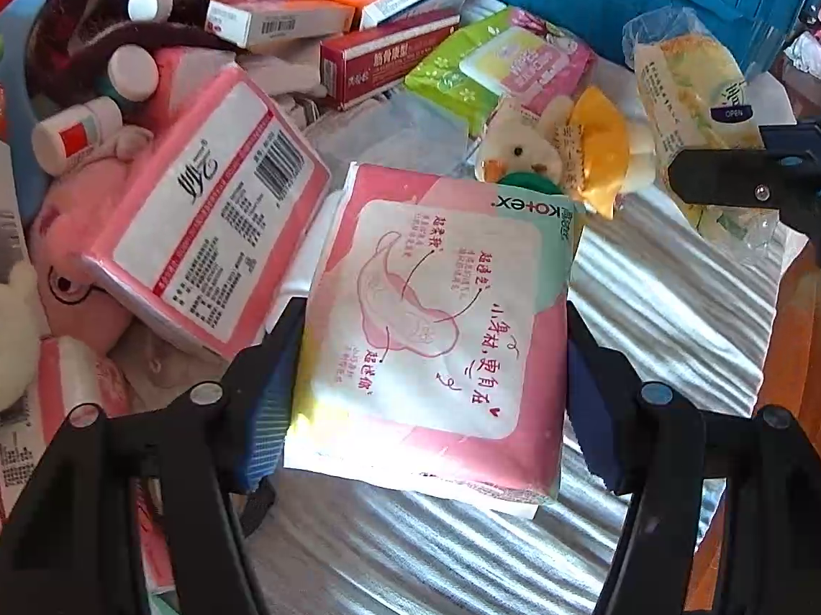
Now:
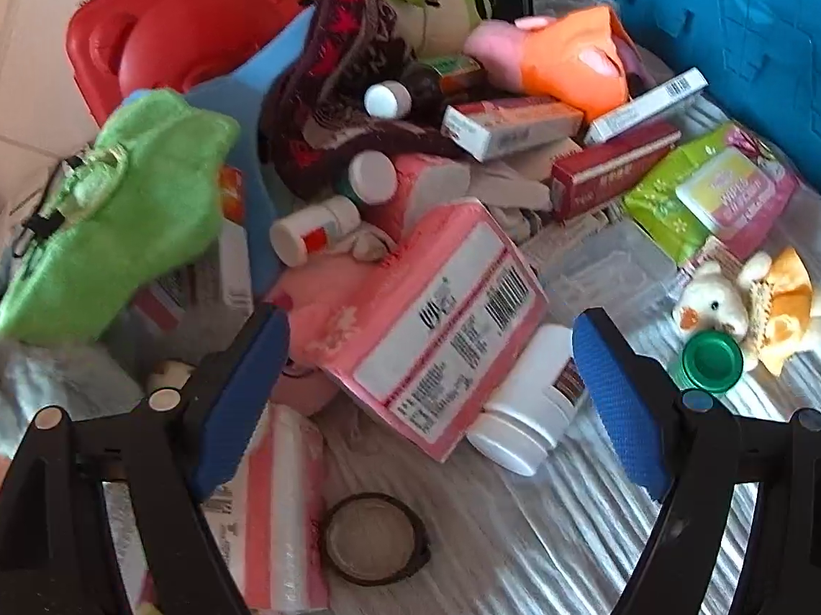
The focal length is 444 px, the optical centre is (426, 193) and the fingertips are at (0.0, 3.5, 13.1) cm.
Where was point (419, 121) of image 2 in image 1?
[182, 21]
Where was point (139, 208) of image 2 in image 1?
out of view
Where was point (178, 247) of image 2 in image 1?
out of view
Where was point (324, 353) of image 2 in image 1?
[84, 246]
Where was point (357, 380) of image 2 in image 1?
[117, 263]
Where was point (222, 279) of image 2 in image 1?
out of view
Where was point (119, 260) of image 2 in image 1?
out of view
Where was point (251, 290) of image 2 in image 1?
[18, 210]
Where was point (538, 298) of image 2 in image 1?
[317, 167]
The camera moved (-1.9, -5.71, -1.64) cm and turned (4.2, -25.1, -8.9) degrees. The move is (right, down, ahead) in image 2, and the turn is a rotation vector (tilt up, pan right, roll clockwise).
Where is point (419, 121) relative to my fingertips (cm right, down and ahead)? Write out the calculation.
Match in image 1: (182, 21)
Lens distortion: too large to triangulate
Depth by eye ~ 32.2 cm
Right of the camera = (x - centre x) * depth / focal length = (419 - 426) * 32.2 / 444 = -0.5 cm
Down from the camera = (y - centre y) * depth / focal length = (121 - 193) * 32.2 / 444 = -5.2 cm
From the fingertips = (right, down, depth) - fingertips = (-0.5, -5.2, 32.2) - (0.0, 3.5, 13.1) = (-0.5, -8.7, 19.1) cm
If I closed now, would that point be between the fingertips? no
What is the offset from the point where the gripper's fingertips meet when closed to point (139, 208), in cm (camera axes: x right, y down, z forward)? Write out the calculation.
Match in image 1: out of view, so can't triangulate
Depth by eye ~ 18.6 cm
Right of the camera ~ -14.1 cm
Down from the camera ~ 0.8 cm
From the fingertips = (right, down, depth) - fingertips = (-14.1, 0.8, 18.6) - (0.0, 3.5, 13.1) = (-14.1, -2.7, 5.5) cm
If I closed now, would that point be between the fingertips? no
